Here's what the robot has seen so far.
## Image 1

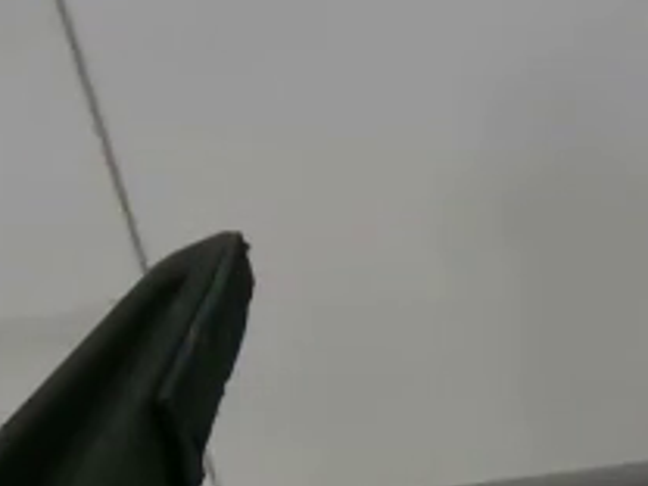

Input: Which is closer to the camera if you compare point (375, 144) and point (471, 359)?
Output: point (375, 144)
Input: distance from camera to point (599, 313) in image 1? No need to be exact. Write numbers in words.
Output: six hundred twenty-eight millimetres
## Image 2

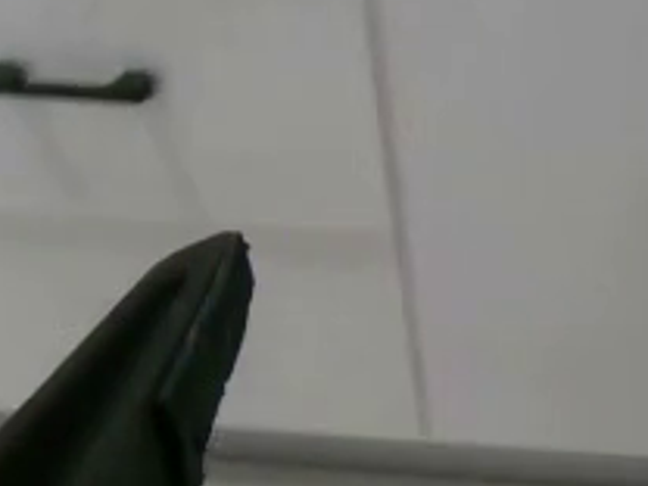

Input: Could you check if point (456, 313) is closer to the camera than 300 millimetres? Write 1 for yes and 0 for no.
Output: 0
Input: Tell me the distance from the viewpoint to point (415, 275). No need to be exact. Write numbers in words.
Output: six hundred ninety millimetres
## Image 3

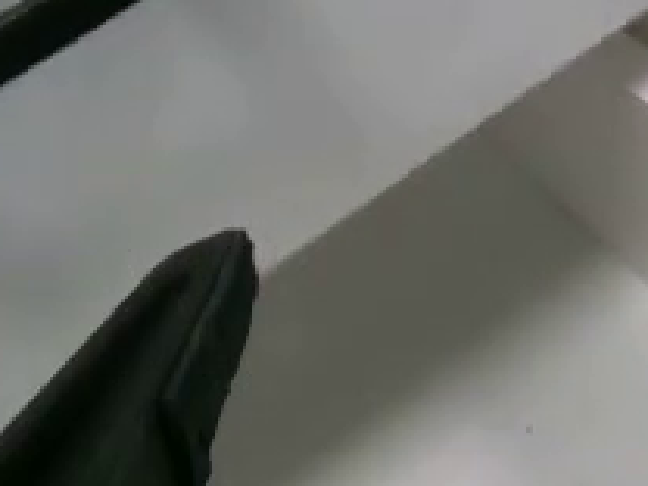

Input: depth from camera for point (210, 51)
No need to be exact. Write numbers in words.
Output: two hundred forty-three millimetres
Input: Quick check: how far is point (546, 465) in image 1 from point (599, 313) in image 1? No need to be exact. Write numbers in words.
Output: one hundred forty millimetres
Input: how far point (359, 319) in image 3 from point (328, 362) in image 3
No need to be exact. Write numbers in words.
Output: twenty-six millimetres
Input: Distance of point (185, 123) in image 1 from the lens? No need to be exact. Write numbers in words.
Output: five hundred sixty-six millimetres
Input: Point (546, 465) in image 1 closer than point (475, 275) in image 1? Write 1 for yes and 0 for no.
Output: 0
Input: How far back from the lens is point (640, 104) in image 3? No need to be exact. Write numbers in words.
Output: three hundred forty millimetres
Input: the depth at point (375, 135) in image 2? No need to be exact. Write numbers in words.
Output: six hundred thirty-one millimetres
